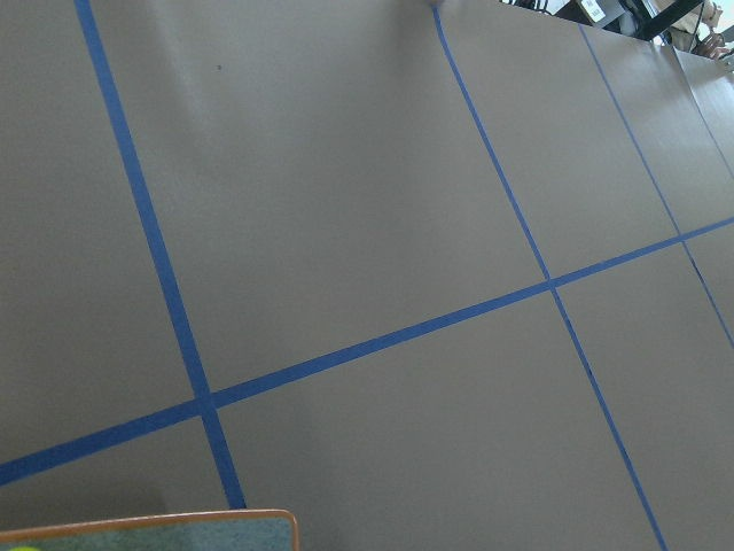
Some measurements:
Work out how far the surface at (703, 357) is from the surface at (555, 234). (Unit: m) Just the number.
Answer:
0.314
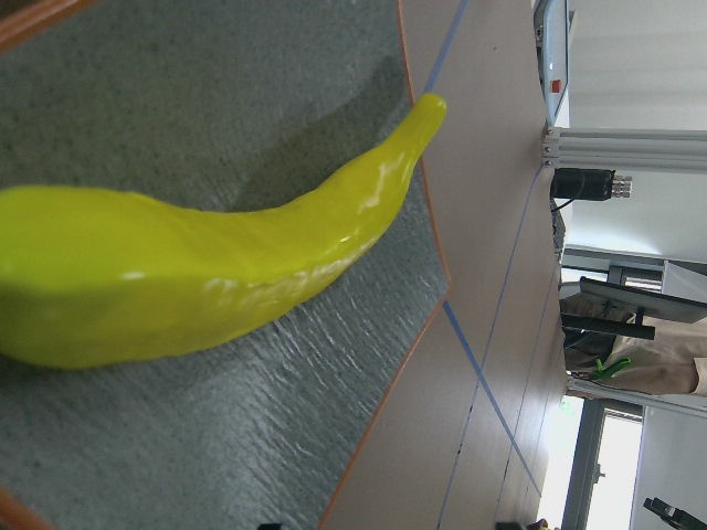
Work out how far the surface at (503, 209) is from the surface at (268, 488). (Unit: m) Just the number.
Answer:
0.531
